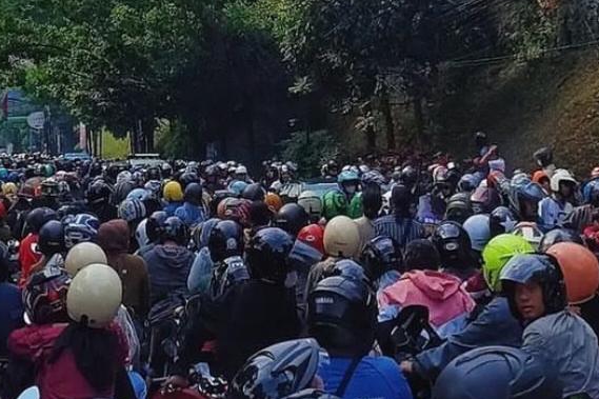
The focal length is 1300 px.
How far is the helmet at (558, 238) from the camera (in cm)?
876.6
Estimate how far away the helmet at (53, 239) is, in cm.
1015.6
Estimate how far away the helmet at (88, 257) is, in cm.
752.7
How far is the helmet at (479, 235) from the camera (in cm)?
982.8
